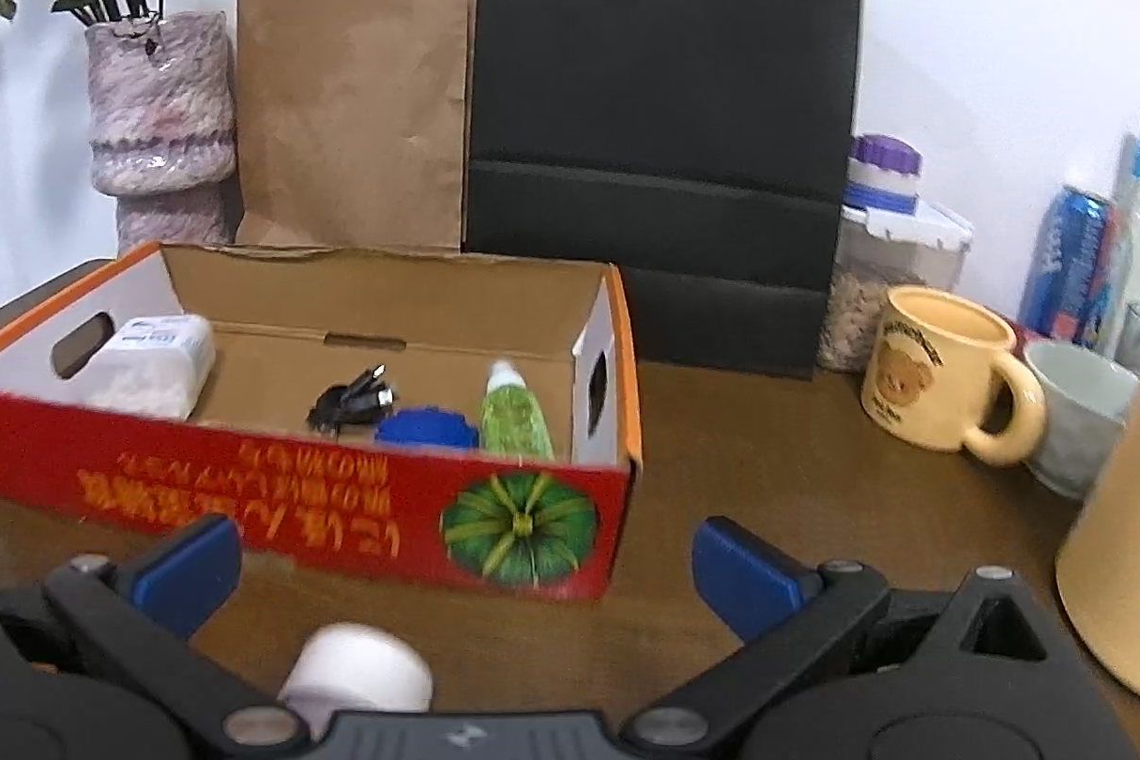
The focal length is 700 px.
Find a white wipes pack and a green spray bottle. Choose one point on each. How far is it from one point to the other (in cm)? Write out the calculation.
White wipes pack: pixel (154, 360), depth ≈ 36.7 cm
Green spray bottle: pixel (515, 417), depth ≈ 35.8 cm
Gap in the image plane ≈ 20.4 cm
Depth gap = 36.7 - 35.8 = 0.9 cm
Total distance = sqrt(gap in the image plane^2 + depth gap^2) = sqrt(20.4^2 + 0.9^2) = 20.4 cm
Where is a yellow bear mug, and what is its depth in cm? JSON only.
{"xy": [937, 370], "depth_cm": 35.4}
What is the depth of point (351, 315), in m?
0.481
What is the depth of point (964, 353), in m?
0.342
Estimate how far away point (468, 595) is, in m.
0.274
